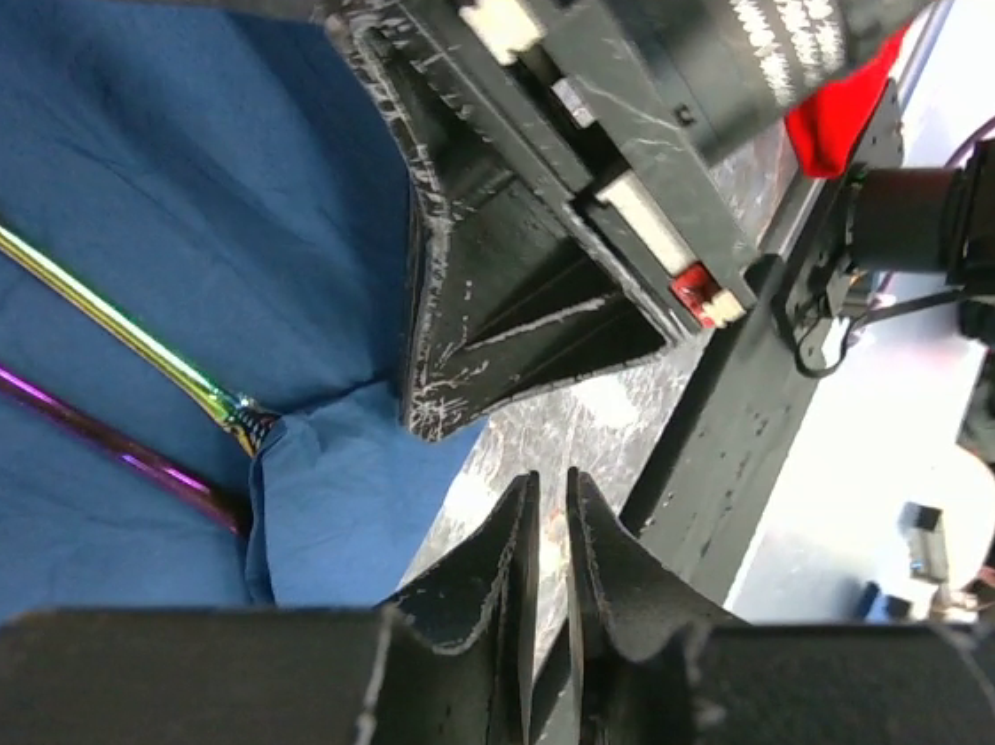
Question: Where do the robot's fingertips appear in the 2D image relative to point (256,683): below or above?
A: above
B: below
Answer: A

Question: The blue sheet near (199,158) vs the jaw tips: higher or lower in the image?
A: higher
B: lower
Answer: A

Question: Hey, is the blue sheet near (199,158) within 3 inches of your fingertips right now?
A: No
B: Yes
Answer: A

